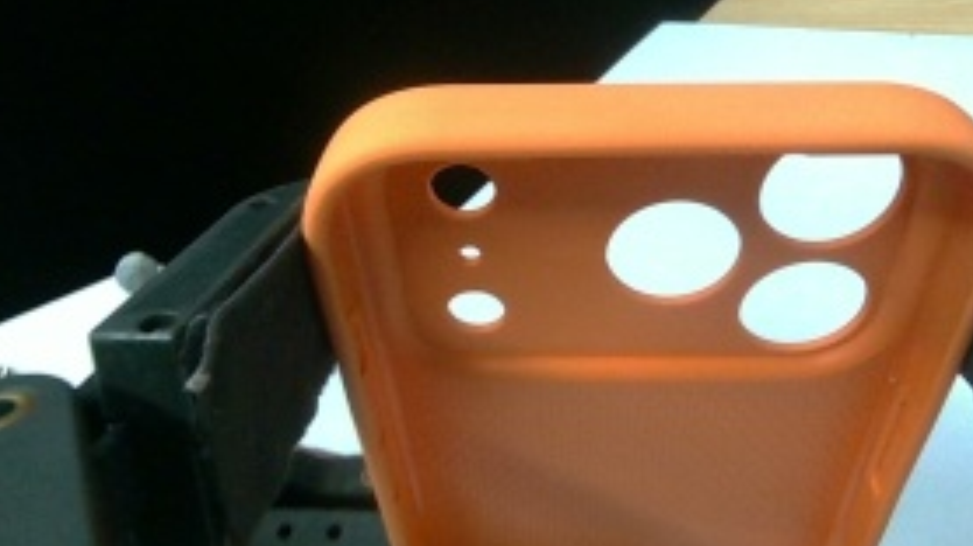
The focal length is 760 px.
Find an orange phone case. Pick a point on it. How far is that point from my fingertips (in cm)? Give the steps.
Where the fingertips would meet: at (622, 224), depth ≈ 11.2 cm
Orange phone case: at (631, 449), depth ≈ 10.9 cm
Ahead = object depth - fingertip depth = 10.9 - 11.2 = -0.3 cm
Right of the fingertips ≈ 0.1 cm
Down from the fingertips ≈ 3.2 cm
Straight-line distance = √(ahead² + right² + down²) = √((-0.3)² + 0.1² + 3.2²) = 3.2 cm
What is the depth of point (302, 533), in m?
0.16
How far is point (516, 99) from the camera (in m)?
0.08
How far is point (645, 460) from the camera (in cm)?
11.1
